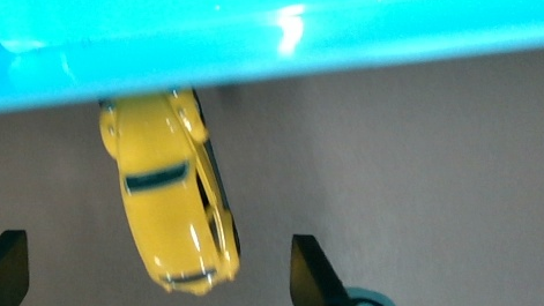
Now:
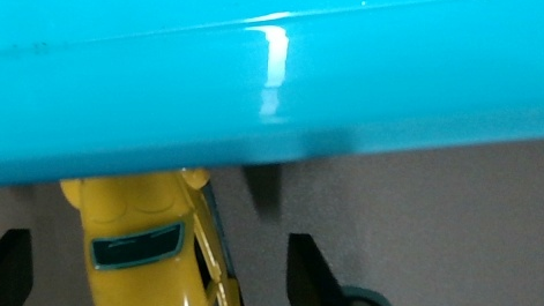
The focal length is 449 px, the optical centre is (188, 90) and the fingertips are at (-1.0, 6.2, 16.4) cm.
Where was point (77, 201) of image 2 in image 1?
[114, 150]
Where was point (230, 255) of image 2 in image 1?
[225, 193]
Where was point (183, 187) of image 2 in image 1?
[188, 138]
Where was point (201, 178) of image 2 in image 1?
[202, 133]
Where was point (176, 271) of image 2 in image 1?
[184, 196]
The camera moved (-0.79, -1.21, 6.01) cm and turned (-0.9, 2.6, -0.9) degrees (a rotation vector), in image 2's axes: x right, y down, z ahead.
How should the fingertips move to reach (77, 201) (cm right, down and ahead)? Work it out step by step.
Same point in image 1: (114, 150)
Lens distortion: small
With the camera's turn undone = (114, 150) rotated by (0.9, -2.6, 0.9) degrees = (92, 142)
Parallax in y = 142 - 201 = -59 px
Pixels from centre = 142 - 90 = 52 px
Depth = (focal length * move down - pixels from centre * move ahead) / parallax = (449 * (-1.21) - 52 * 6.01) / (-59) = (-543.29 - 312.52) / (-59) = -855.81 / (-59) = 14.5 cm
Right of the camera = (x - centre x) * depth / focal length = (77 - 188) * 14.5 / 449 = -3.6 cm
Down from the camera = (y - centre y) * depth / focal length = (201 - 90) * 14.5 / 449 = 3.6 cm
Offset = (right, down, depth) - fingertips = (-3.6, 3.6, 14.5) - (-1.0, 6.2, 16.4) = (-2.6, -2.6, -1.9) cm
If I closed now, would that point be between the fingertips? no
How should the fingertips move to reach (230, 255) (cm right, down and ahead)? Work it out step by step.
Same point in image 1: (225, 193)
Lens distortion: small
With the camera's turn undone = (225, 193) rotated by (0.9, -2.6, 0.9) degrees = (203, 186)
Parallax in y = 186 - 255 = -69 px
Pixels from centre = 186 - 90 = 96 px
Depth = (focal length * move down - pixels from centre * move ahead) / parallax = (449 * (-1.21) - 96 * 6.01) / (-69) = (-543.29 - 576.96) / (-69) = -1120.25 / (-69) = 16.2 cm
Right of the camera = (x - centre x) * depth / focal length = (230 - 188) * 16.2 / 449 = 1.5 cm
Down from the camera = (y - centre y) * depth / focal length = (255 - 90) * 16.2 / 449 = 6.0 cm
Offset = (right, down, depth) - fingertips = (1.5, 6.0, 16.2) - (-1.0, 6.2, 16.4) = (2.5, -0.2, -0.2) cm
If I closed now, would that point be between the fingertips? maybe
